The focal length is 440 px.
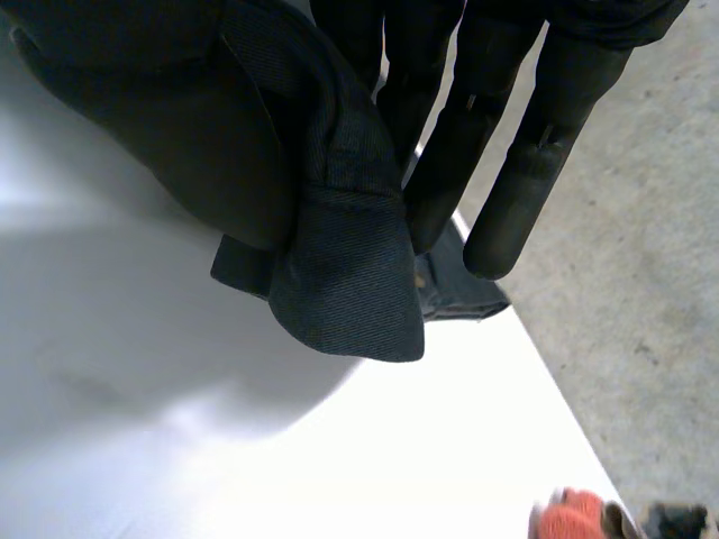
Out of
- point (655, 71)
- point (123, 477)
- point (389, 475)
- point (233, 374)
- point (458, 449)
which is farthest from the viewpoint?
point (655, 71)

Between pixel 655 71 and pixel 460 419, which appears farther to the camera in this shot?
pixel 655 71

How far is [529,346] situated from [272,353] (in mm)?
432

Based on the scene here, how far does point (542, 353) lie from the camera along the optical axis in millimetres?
559

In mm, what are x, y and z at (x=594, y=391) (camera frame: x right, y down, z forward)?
(291, 153, 535)

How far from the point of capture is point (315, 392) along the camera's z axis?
19.2cm

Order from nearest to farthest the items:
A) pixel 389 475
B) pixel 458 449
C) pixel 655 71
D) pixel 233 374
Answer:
pixel 233 374 → pixel 389 475 → pixel 458 449 → pixel 655 71

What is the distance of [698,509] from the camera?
0.904 feet

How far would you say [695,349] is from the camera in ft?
1.582

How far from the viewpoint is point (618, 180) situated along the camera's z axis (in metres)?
0.499

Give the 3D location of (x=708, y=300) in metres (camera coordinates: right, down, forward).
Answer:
(0.380, 0.037, 0.472)

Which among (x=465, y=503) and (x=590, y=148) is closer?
(x=465, y=503)

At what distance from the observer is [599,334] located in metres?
0.526

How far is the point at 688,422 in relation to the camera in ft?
1.618

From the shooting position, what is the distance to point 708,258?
468 mm

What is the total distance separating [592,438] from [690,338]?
0.539ft

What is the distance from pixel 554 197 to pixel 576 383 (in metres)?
0.231

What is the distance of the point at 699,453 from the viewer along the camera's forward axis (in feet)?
1.613

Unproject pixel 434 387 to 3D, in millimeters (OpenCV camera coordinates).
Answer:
(50, 77, 279)

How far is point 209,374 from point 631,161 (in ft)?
1.694

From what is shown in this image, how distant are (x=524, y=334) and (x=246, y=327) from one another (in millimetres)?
438

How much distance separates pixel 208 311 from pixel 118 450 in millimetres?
57

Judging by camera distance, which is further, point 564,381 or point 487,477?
point 564,381
